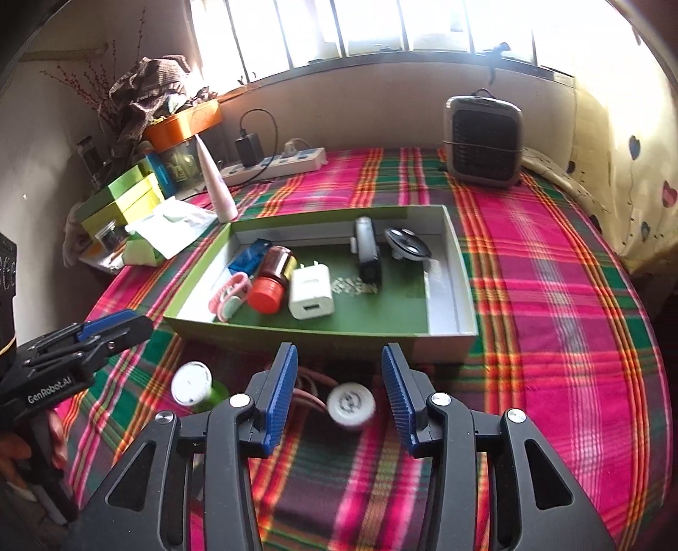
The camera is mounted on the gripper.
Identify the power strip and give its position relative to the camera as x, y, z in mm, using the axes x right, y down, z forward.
-51, -231, 444

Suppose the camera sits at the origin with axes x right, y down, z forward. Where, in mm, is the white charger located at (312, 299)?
-19, 11, 195

